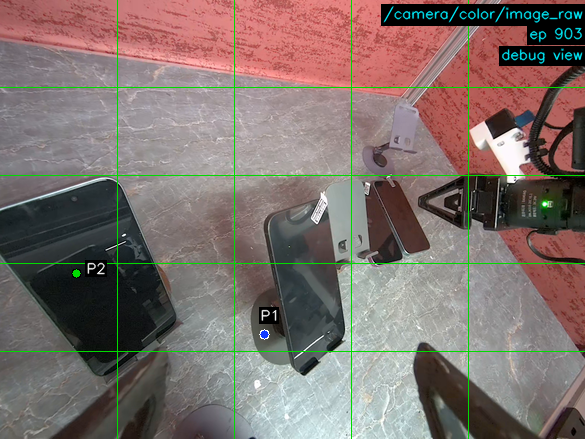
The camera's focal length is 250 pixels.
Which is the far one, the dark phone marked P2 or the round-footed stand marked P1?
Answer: round-footed stand
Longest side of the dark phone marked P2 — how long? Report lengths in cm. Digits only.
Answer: 14.4
